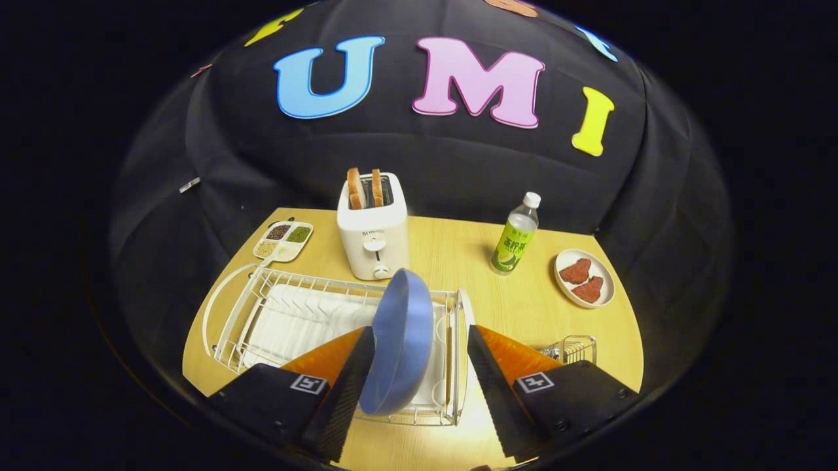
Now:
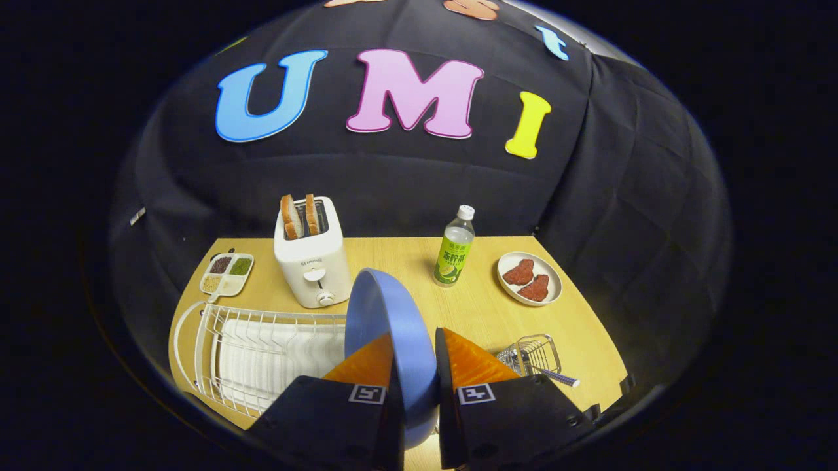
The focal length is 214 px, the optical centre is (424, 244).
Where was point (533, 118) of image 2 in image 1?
[597, 115]
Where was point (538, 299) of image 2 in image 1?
[590, 301]
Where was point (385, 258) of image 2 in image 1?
[445, 239]
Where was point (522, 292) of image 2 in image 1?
[576, 291]
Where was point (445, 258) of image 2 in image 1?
[505, 245]
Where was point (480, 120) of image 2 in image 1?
[545, 111]
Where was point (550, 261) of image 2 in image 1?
[606, 264]
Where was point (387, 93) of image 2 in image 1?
[452, 78]
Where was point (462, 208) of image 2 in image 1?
[529, 195]
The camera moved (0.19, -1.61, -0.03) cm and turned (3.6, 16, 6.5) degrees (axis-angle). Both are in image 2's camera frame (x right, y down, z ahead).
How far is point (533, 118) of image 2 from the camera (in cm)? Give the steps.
Match in image 1: (597, 115)
Lens distortion: too large to triangulate
Estimated depth ≈ 53.2 cm
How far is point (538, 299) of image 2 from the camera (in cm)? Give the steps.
Match in image 1: (590, 301)
Lens distortion: too large to triangulate
Estimated depth ≈ 45.1 cm
